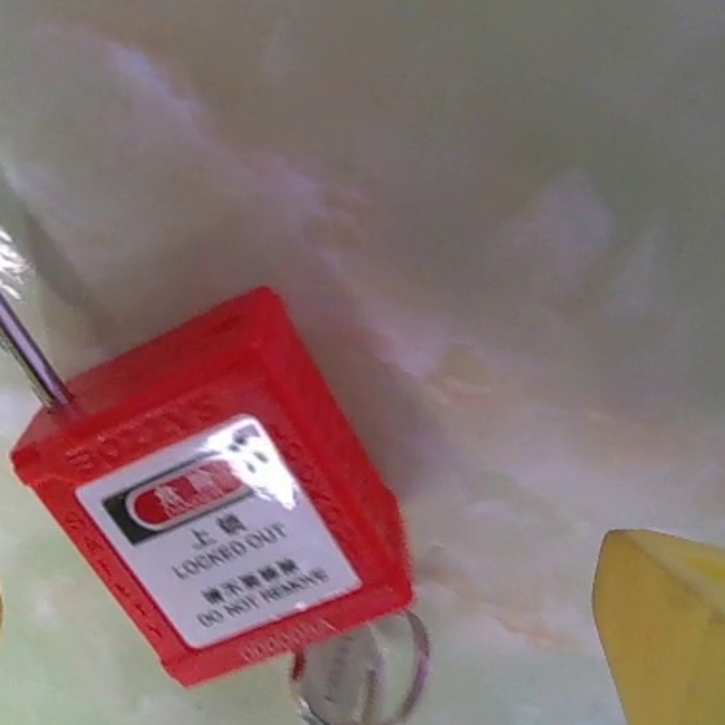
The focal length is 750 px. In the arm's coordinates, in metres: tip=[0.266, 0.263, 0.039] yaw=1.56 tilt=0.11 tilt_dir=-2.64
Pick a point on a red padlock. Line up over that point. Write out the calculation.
Red padlock: at (202, 463)
Spot straight below the gripper: (297, 543)
Error right in the image ≈ -0.012 m
Error up in the image ≈ 0.013 m
Image right, in the arm's axes = (cos(yaw), sin(yaw)) = (cos(1.56), sin(1.56)) = (0.011, 1.000)
Image up, in the arm's axes = (-sin(yaw), cos(yaw)) = (-1.000, 0.011)
Move = error right × image right + error up × image up = -0.012 × (0.011, 1.000) + 0.013 × (-1.000, 0.011) = (-0.013, -0.012) m
Target = tip + move = (0.266, 0.263) + (-0.013, -0.012) = (0.253, 0.251) m
Distance to move = √((-0.013)² + (-0.012)²) = 0.018 m
Lined up to begin with (within 0.02 m)? 0.018 < 0.02, so yes
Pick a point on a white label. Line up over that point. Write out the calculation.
White label: at (210, 518)
Spot straight below the gripper: (297, 543)
Error right in the image ≈ -0.011 m
Error up in the image ≈ 0.004 m
Image right, in the arm's axes = (cos(yaw), sin(yaw)) = (cos(1.56), sin(1.56)) = (0.011, 1.000)
Image up, in the arm's axes = (-sin(yaw), cos(yaw)) = (-1.000, 0.011)
Move = error right × image right + error up × image up = -0.011 × (0.011, 1.000) + 0.004 × (-1.000, 0.011) = (-0.004, -0.011) m
Target = tip + move = (0.266, 0.263) + (-0.004, -0.011) = (0.262, 0.252) m
Distance to move = √((-0.004)² + (-0.011)²) = 0.012 m
Lined up to begin with (within 0.02 m)? 0.012 < 0.02, so yes
